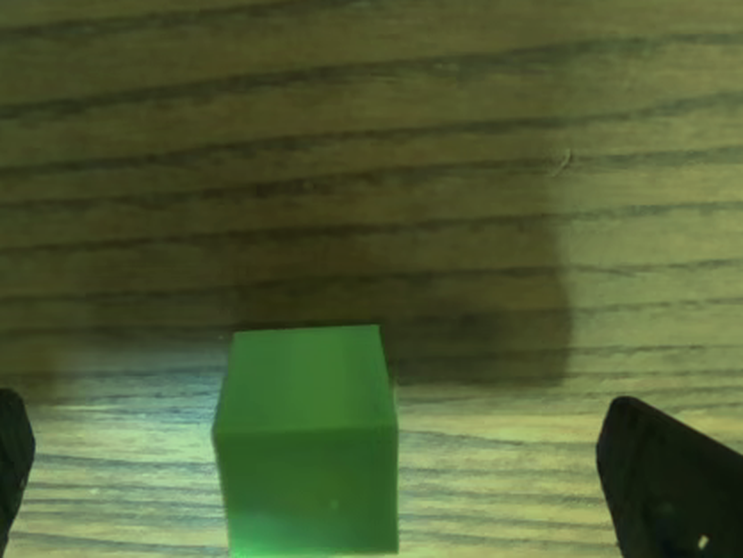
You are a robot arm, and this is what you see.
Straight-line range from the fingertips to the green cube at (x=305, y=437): 1.6 cm.
